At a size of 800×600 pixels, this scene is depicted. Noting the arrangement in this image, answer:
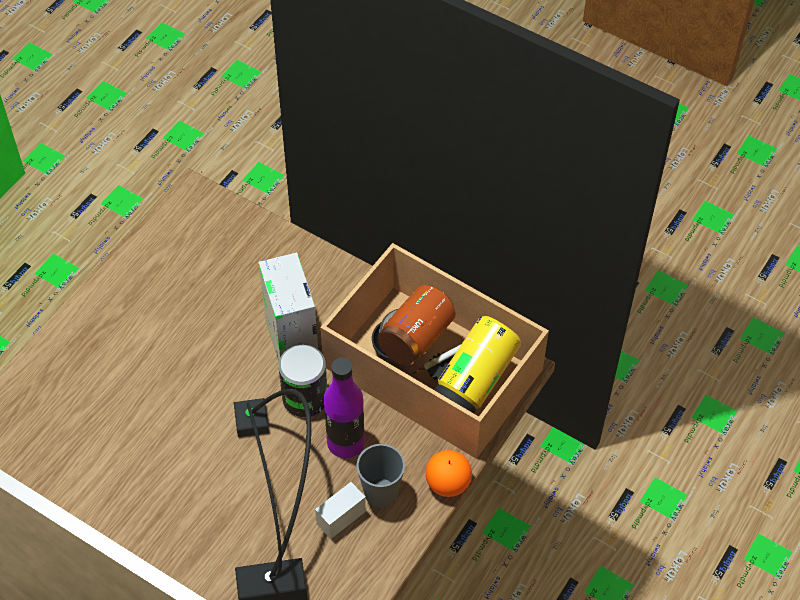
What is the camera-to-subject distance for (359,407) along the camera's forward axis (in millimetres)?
2321

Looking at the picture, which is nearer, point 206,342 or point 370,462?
point 370,462

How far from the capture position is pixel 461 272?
306.2cm

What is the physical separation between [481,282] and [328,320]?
2.227 feet

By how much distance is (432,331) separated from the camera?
2403mm

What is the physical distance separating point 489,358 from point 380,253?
2.835 ft

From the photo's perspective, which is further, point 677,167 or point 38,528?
point 677,167

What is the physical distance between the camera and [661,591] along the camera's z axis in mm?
3101

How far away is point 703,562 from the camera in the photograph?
313.7 cm

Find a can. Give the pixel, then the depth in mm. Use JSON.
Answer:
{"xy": [303, 379], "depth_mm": 2381}

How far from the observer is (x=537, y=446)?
10.777 ft

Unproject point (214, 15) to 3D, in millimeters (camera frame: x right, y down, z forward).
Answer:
(-482, -740, 3988)

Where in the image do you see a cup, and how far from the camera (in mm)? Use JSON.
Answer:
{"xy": [380, 474], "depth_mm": 2394}

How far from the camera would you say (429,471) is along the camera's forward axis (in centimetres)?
235.8

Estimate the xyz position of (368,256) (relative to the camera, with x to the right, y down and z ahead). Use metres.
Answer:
(-0.066, -0.091, 3.225)

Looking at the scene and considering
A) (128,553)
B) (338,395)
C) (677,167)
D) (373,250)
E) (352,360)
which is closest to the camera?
(128,553)

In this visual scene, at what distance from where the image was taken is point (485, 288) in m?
3.06

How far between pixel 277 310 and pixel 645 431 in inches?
47.49
